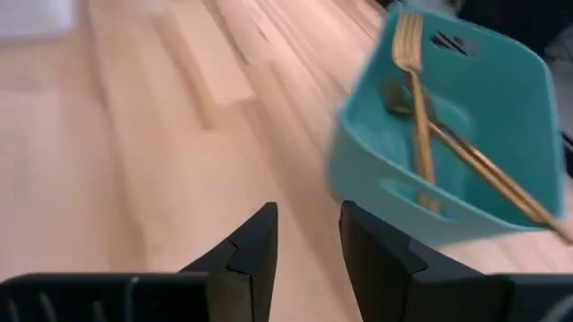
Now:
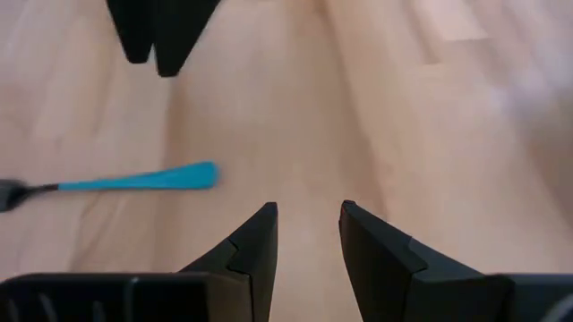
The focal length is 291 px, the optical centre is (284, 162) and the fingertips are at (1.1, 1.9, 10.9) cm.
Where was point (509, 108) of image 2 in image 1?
[274, 160]
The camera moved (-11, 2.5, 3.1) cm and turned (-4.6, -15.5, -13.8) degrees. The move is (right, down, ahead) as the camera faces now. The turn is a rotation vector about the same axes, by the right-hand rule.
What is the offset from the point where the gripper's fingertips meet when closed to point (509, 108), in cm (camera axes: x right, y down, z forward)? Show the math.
Same point in image 1: (274, 160)
Lens distortion: small
Without the rotation = (274, 160) rotated by (4.6, 15.5, 13.8) degrees = (357, 144)
Parallax in x = 357 - 509 = -152 px
Pixels from centre = 357 - 284 = 73 px
Depth = (focal length * move right - pixels from centre * move ahead) / parallax = (291 * (-11) - 73 * 3.1) / (-152) = (-3201 - 226.3) / (-152) = -3427.3 / (-152) = 22.5 cm
Right of the camera ~ 17.7 cm
Down from the camera ~ -4.3 cm
From the fingertips = (right, down, depth) - fingertips = (17.7, -4.3, 22.5) - (1.1, 1.9, 10.9) = (16.6, -6.2, 11.6) cm
Would the fingertips close on that exact spot? no
